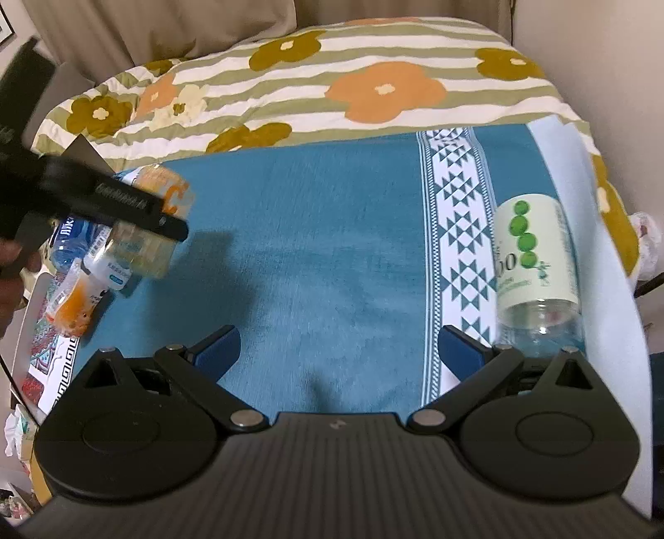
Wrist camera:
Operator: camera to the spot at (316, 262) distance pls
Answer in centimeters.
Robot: around 26.8 centimeters
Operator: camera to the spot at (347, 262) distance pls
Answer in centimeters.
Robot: around 26.2 centimeters
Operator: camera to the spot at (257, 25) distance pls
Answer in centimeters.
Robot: around 101.5 centimeters
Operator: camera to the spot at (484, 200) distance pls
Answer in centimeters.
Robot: around 26.5 centimeters
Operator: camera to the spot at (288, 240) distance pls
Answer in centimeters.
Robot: around 28.6 centimeters
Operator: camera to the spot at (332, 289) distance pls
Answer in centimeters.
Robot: around 25.3 centimeters
